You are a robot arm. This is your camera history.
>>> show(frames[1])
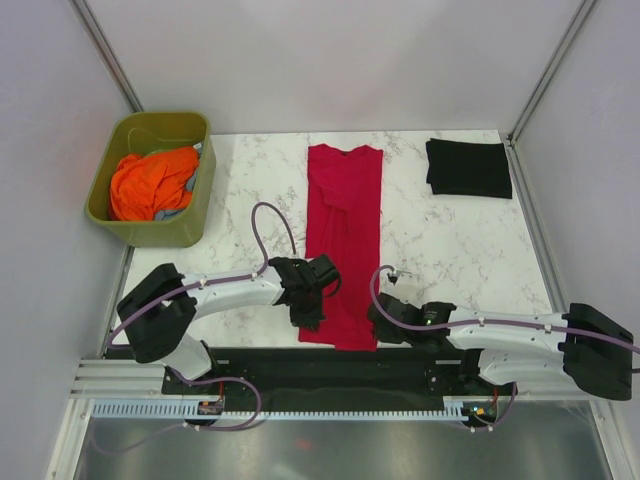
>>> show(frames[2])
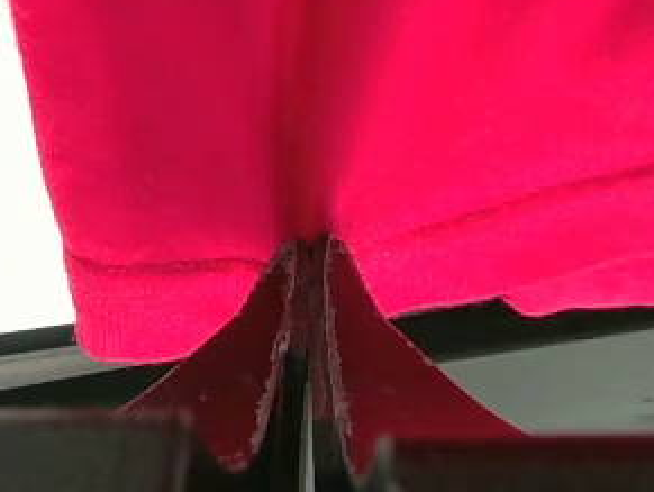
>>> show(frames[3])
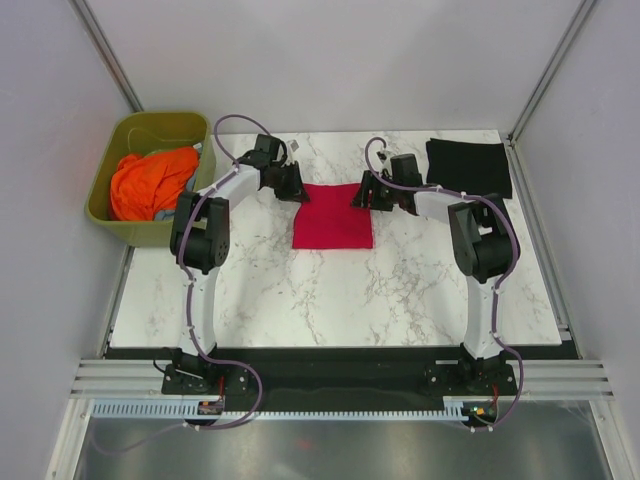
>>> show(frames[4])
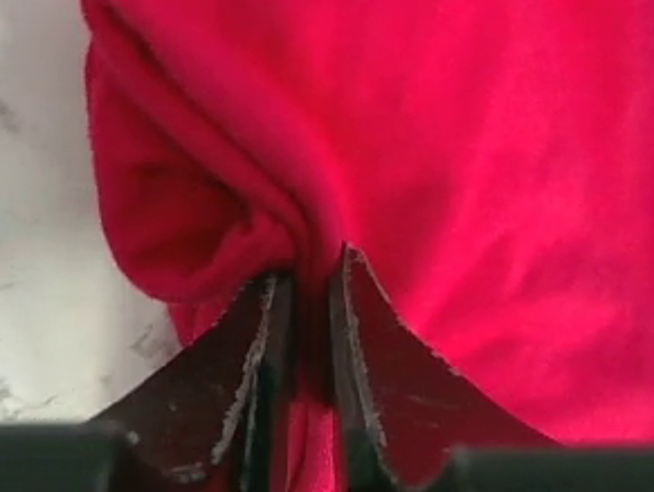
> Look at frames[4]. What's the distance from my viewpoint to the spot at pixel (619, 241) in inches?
About 8.0 in
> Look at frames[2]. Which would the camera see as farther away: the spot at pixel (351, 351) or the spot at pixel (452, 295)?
The spot at pixel (452, 295)
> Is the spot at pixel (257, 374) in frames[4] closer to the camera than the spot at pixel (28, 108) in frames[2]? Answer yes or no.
Yes
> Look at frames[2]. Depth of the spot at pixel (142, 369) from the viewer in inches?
About 8.0 in
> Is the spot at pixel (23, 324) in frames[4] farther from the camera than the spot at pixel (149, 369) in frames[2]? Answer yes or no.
No
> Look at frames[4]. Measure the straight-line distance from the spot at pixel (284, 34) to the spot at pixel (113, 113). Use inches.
About 1.2 in
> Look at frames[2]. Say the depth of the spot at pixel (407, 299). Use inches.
About 6.9 in
